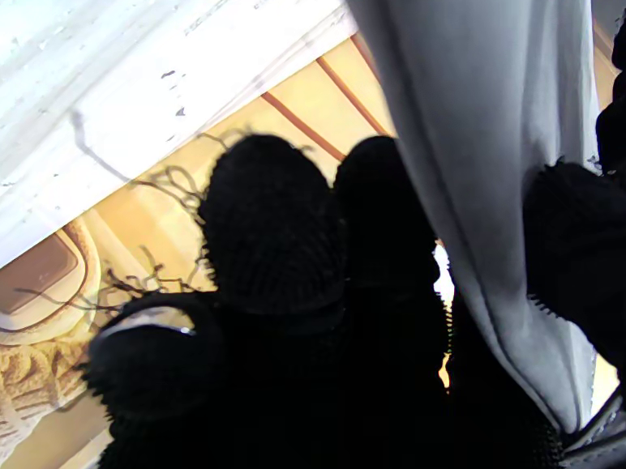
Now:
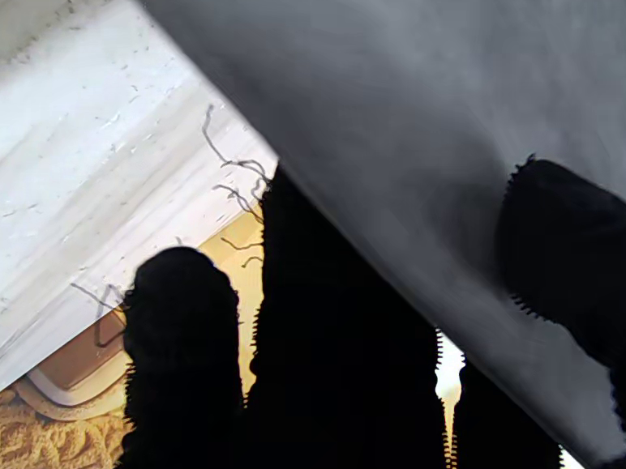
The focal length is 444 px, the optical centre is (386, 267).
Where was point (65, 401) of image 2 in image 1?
[7, 325]
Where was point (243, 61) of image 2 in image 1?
moved
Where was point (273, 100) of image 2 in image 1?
moved
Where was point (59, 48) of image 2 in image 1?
out of view
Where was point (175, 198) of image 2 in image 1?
[111, 110]
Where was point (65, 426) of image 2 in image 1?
[8, 350]
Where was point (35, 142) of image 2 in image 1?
out of view
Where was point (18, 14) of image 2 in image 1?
out of view
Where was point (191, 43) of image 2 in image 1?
moved
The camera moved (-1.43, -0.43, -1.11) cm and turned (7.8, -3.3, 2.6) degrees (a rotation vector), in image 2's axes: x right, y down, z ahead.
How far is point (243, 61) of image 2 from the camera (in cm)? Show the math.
Same point in image 1: it moved, so can't triangulate
Depth by eye ≈ 8.0 cm
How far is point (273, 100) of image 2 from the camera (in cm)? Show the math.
Same point in image 1: it moved, so can't triangulate
Depth by eye ≈ 8.2 cm
